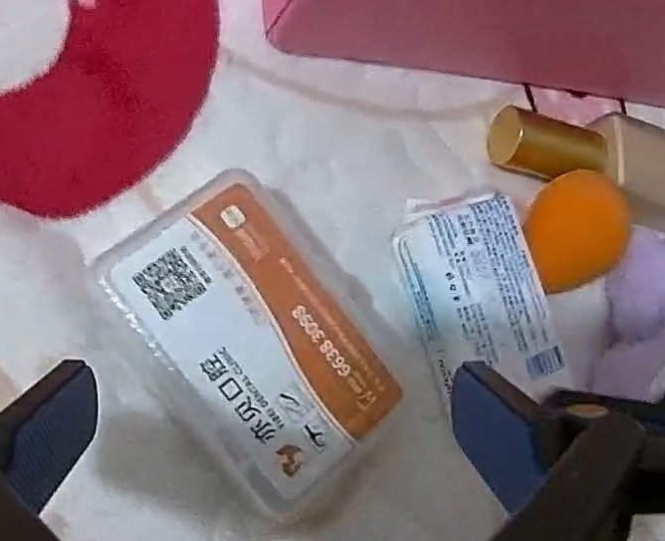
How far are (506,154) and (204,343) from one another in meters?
0.141

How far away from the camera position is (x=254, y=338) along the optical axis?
0.199 m

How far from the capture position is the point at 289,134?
0.818ft

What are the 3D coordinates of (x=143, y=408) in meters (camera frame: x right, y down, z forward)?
(-0.054, 0.041, 0.208)

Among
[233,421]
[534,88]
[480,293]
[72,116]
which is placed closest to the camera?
[233,421]

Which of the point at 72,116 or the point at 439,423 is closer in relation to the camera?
the point at 72,116

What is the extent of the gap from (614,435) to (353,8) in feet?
0.549

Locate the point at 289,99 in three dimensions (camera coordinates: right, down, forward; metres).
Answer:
(-0.015, -0.059, 0.252)

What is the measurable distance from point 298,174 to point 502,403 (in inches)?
5.48

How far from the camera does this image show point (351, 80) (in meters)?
0.264

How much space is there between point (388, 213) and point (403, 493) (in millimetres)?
96

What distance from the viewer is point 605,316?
288 millimetres

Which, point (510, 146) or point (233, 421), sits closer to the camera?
point (233, 421)

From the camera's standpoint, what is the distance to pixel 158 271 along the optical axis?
0.193 m

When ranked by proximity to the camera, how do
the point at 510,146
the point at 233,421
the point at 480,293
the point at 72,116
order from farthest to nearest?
the point at 510,146
the point at 480,293
the point at 72,116
the point at 233,421

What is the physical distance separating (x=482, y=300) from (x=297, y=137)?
83mm

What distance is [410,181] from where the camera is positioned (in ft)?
0.871

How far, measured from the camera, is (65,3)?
0.223m

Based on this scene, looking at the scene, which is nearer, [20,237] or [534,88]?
[20,237]

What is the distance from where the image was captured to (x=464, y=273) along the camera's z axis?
0.247 m

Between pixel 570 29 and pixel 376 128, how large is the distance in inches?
3.11

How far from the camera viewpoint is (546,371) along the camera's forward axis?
0.817 feet

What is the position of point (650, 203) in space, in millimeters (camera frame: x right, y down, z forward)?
(131, -25, 286)
